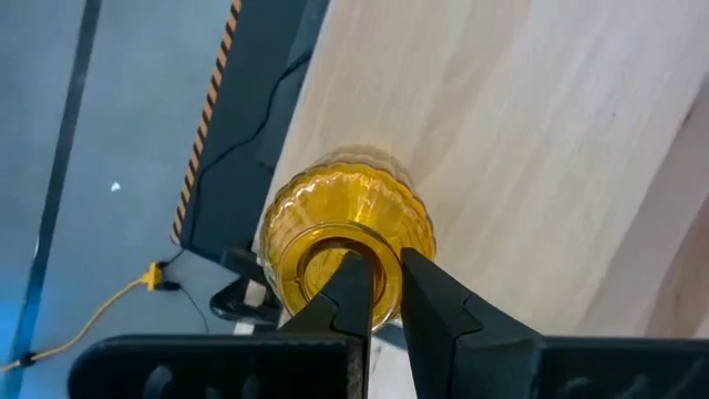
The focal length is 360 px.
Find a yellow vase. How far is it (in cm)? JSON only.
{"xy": [346, 234], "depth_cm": 11.1}
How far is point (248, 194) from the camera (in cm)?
131.0
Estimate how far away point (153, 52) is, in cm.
133.3
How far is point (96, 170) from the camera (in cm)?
144.4
